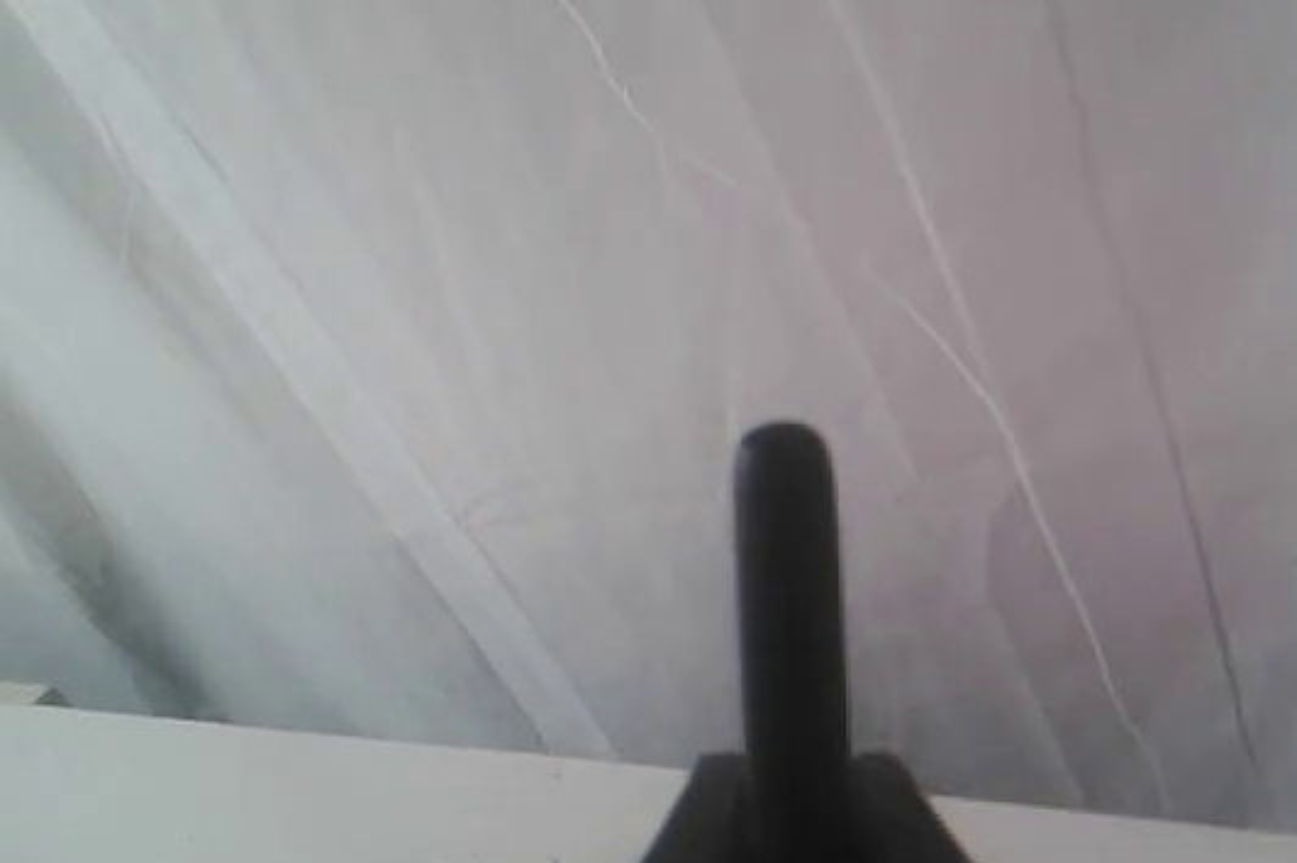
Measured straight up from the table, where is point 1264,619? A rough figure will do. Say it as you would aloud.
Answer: zero centimetres
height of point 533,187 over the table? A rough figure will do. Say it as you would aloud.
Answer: twenty-one centimetres
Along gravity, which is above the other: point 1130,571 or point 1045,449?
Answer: point 1045,449
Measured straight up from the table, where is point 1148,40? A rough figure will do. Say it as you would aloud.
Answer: twenty-one centimetres
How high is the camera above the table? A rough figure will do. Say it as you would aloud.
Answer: thirty centimetres
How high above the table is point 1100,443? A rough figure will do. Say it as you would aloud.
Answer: eight centimetres
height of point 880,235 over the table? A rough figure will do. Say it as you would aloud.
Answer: seventeen centimetres
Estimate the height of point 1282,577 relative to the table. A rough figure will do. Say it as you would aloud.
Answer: two centimetres
